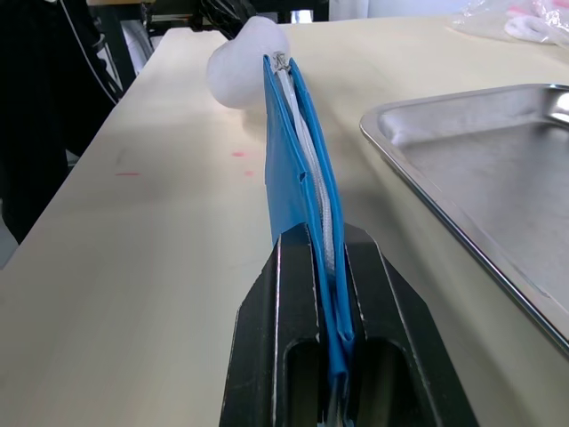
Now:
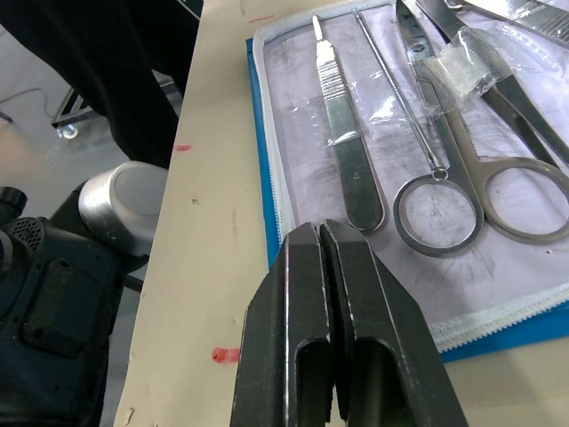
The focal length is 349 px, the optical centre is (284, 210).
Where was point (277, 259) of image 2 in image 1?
on the gripper
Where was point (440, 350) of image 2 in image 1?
on the gripper
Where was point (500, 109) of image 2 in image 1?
hidden
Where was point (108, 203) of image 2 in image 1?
out of view
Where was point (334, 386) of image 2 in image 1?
on the gripper
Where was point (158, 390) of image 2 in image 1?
out of view
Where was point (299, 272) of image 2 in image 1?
on the gripper
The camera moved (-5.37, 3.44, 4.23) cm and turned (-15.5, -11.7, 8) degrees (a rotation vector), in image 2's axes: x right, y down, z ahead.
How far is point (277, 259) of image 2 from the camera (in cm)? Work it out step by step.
Match in image 1: it moves with the camera, so can't triangulate
Estimated depth ≈ 8.2 cm
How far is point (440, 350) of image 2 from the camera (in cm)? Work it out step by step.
Match in image 1: it moves with the camera, so can't triangulate
Estimated depth ≈ 7.8 cm
